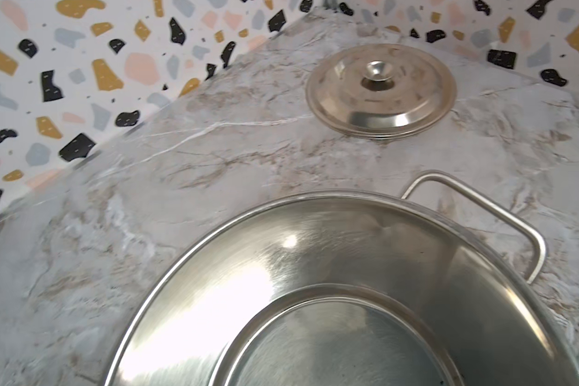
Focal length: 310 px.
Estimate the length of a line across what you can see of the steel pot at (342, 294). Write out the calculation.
True span ≈ 25.6 cm
Opposite edges: (122, 337), (561, 337)
Span in pixels = 561 − 122 = 439 px
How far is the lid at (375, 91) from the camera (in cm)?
53.5
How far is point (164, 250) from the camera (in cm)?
41.9
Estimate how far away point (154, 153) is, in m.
0.518
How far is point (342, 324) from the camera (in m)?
0.346
